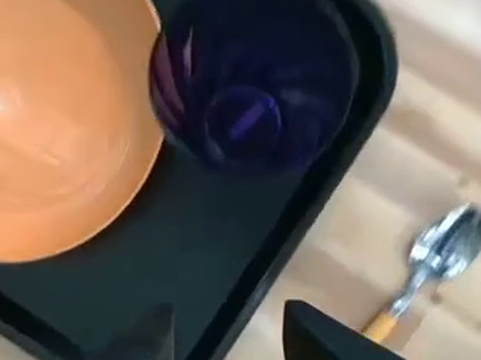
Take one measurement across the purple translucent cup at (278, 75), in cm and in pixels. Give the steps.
Actual span ≈ 15.3 cm
Edge pixels: (149, 75), (356, 75)
Apparent span = 356 - 149 = 207 px
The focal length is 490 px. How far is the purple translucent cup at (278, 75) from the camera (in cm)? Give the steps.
Distance = focal length × actual span / apparent span = 490 × 15.3 / 207 = 36.2 cm
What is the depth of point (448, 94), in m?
0.362
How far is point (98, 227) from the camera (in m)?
0.357
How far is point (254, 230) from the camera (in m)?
0.381
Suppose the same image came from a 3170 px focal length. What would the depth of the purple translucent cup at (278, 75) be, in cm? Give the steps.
Distance = focal length × actual span / apparent span = 3170 × 15.3 / 207 = 234.3 cm
